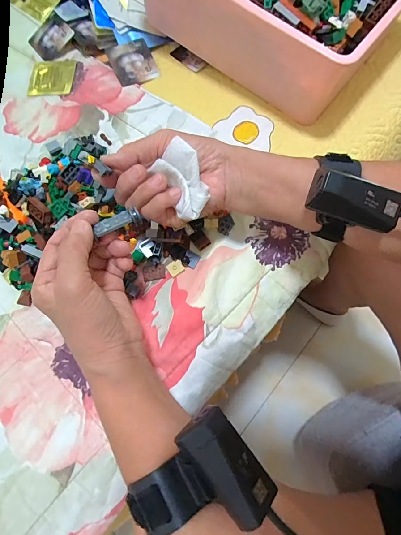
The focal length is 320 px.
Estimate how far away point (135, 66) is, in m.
0.452
